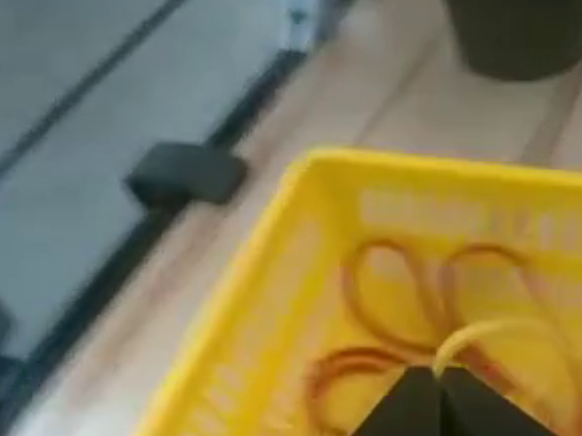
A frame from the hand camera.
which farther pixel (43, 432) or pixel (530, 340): pixel (43, 432)
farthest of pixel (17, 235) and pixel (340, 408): pixel (17, 235)
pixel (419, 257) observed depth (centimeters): 21
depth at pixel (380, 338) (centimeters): 22
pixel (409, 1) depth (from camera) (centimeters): 36
